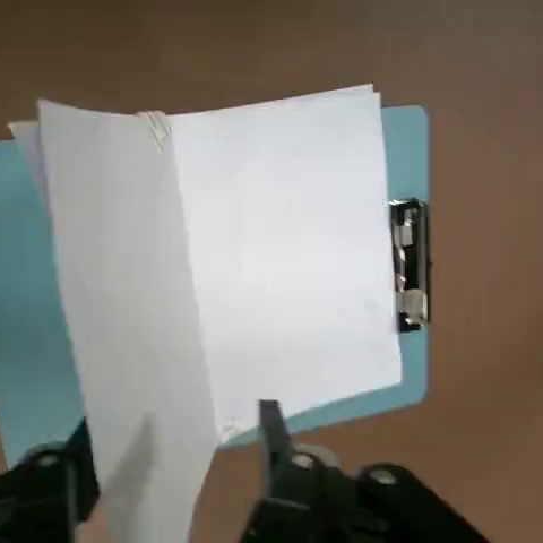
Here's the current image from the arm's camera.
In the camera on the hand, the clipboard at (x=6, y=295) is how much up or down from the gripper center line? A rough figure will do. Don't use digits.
one inch up
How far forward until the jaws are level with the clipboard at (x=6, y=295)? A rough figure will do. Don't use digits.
four inches
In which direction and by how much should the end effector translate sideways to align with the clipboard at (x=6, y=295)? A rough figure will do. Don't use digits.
five inches to the left
